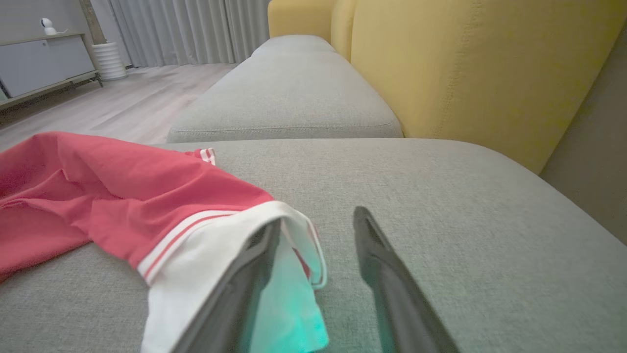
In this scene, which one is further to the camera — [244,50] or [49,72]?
[244,50]

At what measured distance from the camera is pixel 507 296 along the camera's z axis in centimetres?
16.4

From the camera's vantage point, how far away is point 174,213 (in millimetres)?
153

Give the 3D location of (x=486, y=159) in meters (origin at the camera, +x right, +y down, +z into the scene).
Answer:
(0.242, -0.052, 0.335)

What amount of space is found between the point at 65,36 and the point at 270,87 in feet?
8.614

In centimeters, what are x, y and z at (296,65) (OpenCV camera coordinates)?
(-6.6, -50.1, 92.0)

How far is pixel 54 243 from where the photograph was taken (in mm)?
183

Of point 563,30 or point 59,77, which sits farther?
point 59,77

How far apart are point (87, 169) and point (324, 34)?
2.686 m

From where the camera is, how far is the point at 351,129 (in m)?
0.532

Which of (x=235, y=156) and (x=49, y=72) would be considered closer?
(x=235, y=156)

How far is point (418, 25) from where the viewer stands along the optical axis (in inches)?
20.36

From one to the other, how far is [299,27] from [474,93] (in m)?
2.445

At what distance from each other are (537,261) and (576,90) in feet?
1.570

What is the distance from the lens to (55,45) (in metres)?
1.857

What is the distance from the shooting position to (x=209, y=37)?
3.095 metres

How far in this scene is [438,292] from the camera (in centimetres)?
16.6
